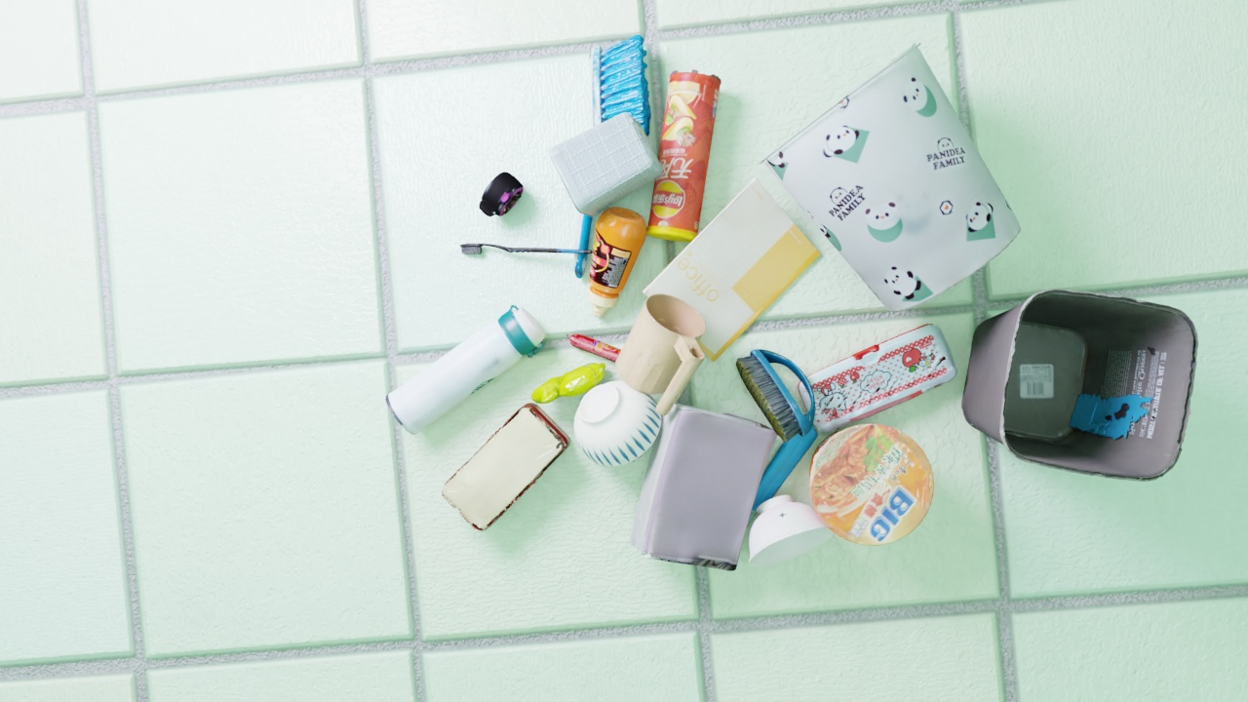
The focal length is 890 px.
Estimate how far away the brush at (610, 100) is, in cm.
119.6
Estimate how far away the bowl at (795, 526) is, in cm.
116.6
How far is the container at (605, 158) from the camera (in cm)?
112.9
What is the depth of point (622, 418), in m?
1.12
